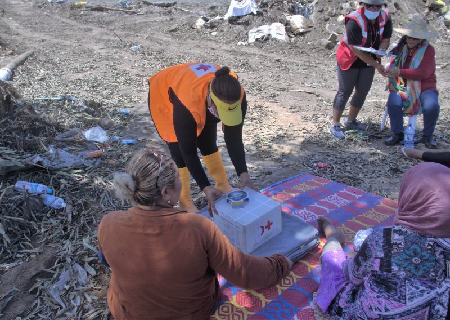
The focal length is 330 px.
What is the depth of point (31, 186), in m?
3.44
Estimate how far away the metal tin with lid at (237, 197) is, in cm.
263.7
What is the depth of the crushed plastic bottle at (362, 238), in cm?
268.0
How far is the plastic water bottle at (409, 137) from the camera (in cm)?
462.9
